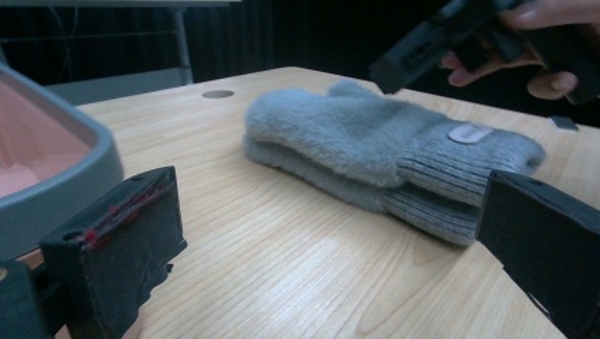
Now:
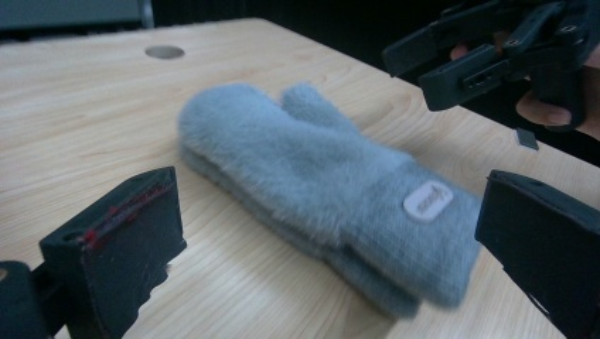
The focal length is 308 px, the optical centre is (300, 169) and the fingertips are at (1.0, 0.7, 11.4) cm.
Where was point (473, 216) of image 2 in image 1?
[513, 138]
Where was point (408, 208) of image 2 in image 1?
[453, 136]
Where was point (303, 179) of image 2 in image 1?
[358, 138]
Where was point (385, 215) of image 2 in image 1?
[434, 144]
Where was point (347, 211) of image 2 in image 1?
[400, 149]
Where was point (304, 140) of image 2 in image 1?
[355, 108]
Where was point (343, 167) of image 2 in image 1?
[390, 121]
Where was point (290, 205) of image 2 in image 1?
[350, 157]
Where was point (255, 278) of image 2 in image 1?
[323, 230]
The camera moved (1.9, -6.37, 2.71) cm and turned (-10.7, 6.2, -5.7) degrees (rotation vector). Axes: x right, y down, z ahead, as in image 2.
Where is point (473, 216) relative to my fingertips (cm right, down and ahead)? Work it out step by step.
Same point in image 1: (513, 138)
Lens distortion: small
Corrected for the turn = (513, 138) rotated by (10.7, -6.2, 5.7) degrees = (477, 102)
Shift in y = 102 - 216 = -114 px
Pixels from centre = 102 - 169 = -67 px
Depth = (focal length · move down - pixels from centre · move ahead) / shift = (308 · (-6.37) - (-67) · 2.71) / (-114) = (-1961.96 - (-181.57)) / (-114) = -1780.39 / (-114) = 15.6 cm
Right of the camera = (x - centre x) · depth / focal length = (473 - 300) · 15.6 / 308 = 8.8 cm
Down from the camera = (y - centre y) · depth / focal length = (216 - 169) · 15.6 / 308 = 2.4 cm
From the fingertips = (right, down, depth) - fingertips = (8.8, 2.4, 15.6) - (1.0, 0.7, 11.4) = (7.8, 1.7, 4.2) cm
If I closed now, would that point be between the fingertips? no
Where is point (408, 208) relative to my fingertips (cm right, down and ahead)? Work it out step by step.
Same point in image 1: (453, 136)
Lens distortion: small
Corrected for the turn = (453, 136) rotated by (10.7, -6.2, 5.7) degrees = (423, 93)
Shift in y = 93 - 208 = -115 px
Pixels from centre = 93 - 169 = -76 px
Depth = (focal length · move down - pixels from centre · move ahead) / shift = (308 · (-6.37) - (-76) · 2.71) / (-115) = (-1961.96 - (-205.96)) / (-115) = -1756 / (-115) = 15.3 cm
Right of the camera = (x - centre x) · depth / focal length = (408 - 300) · 15.3 / 308 = 5.4 cm
Down from the camera = (y - centre y) · depth / focal length = (208 - 169) · 15.3 / 308 = 1.9 cm
From the fingertips = (right, down, depth) - fingertips = (5.4, 1.9, 15.3) - (1.0, 0.7, 11.4) = (4.4, 1.2, 3.9) cm
If I closed now, would that point be between the fingertips? no
